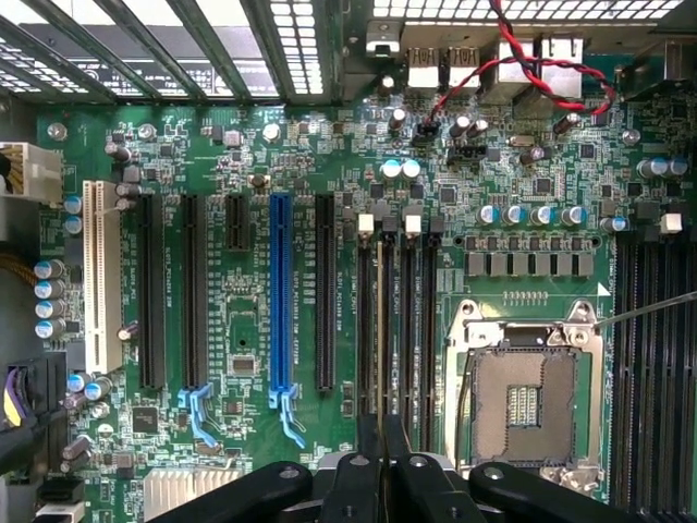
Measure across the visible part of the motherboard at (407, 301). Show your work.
Actual size ≈ 26.9 cm
Opposite edges: (43, 316), (614, 293)
Size in the image = √((614 − 43)² + (316 − 293)²) = 571 px
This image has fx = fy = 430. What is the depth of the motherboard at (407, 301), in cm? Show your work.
Distance = focal length × actual size ÷ size in the image = 430 × 26.9 ÷ 571 = 20.3 cm
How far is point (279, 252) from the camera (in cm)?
19.8
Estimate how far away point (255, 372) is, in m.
0.205
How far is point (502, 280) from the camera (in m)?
0.205
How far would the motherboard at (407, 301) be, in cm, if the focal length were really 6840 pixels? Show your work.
Distance = focal length × actual size ÷ size in the image = 6840 × 26.9 ÷ 571 = 322.2 cm
